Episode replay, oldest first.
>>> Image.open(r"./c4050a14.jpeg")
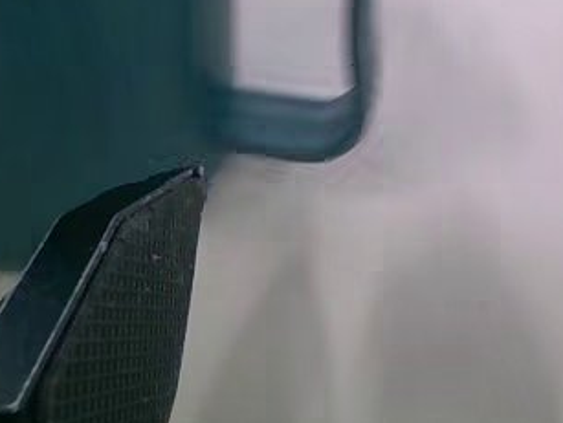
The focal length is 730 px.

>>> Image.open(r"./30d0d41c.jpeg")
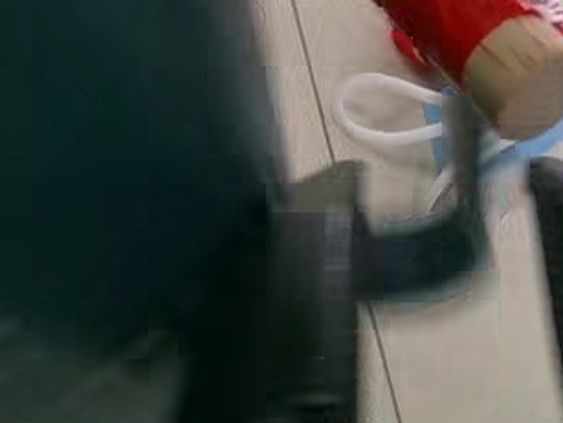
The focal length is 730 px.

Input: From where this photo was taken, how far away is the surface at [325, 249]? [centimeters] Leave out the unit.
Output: 6.9
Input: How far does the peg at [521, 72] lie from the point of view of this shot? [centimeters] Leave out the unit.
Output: 6.1
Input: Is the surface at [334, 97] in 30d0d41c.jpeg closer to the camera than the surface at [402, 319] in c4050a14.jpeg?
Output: no
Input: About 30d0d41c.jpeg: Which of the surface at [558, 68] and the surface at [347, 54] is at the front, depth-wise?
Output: surface at [558, 68]
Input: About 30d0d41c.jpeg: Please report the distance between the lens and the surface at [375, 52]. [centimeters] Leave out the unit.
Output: 37.5
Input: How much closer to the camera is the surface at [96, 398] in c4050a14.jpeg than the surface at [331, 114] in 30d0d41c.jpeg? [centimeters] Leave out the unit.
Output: 27.5
